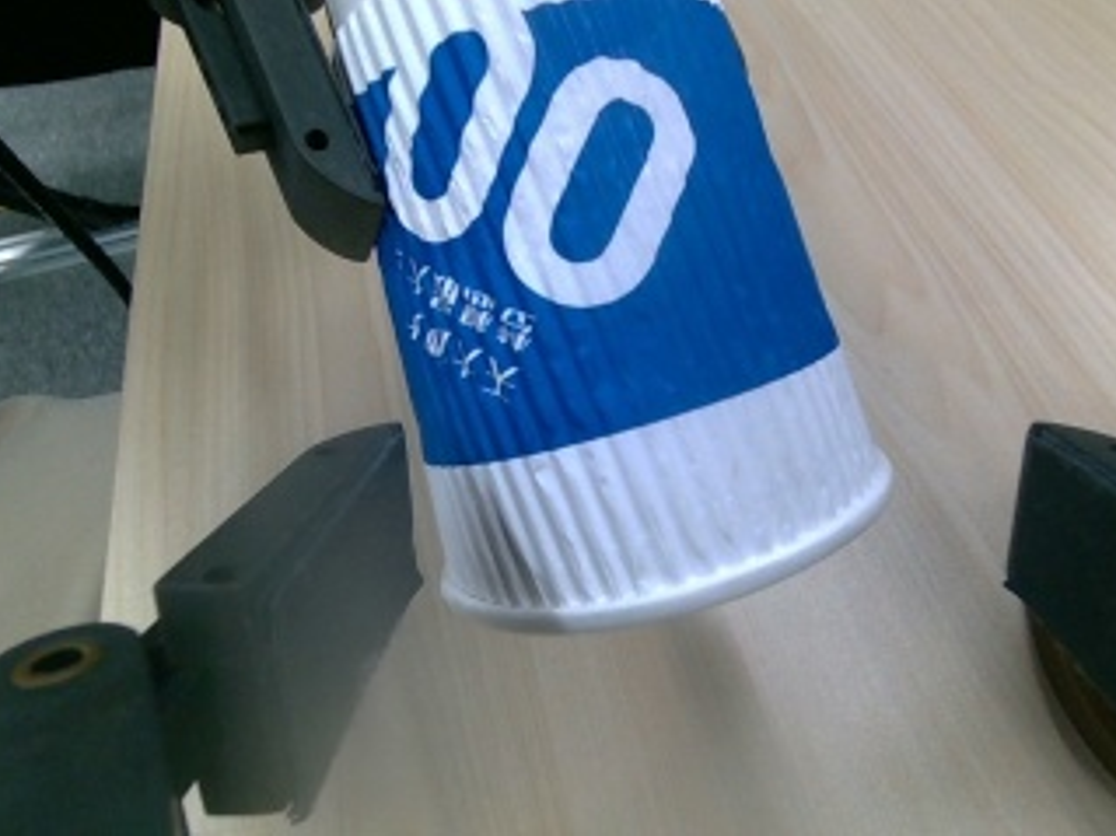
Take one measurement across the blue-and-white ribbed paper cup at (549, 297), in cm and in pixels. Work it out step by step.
Physical size ≈ 5.8 cm
Edge pixels: (396, 327), (801, 248)
Size in pixels = √((801 - 396)² + (327 - 248)²) = 413 px
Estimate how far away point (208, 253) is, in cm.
27.8
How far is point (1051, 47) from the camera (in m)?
0.331
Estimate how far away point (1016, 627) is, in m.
0.191
